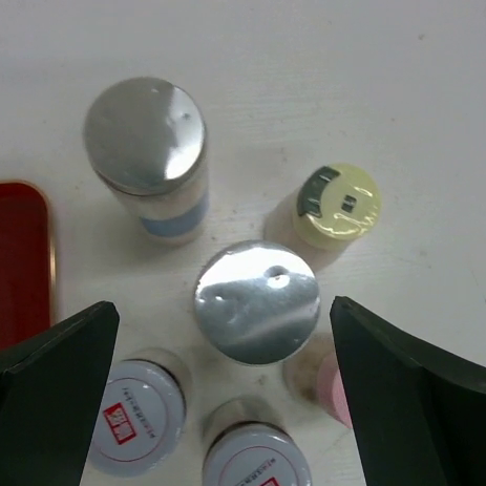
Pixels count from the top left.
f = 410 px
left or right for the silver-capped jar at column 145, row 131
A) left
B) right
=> A) left
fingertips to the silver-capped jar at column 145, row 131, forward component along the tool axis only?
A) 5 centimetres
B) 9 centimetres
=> B) 9 centimetres
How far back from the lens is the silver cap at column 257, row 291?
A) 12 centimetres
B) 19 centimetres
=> B) 19 centimetres
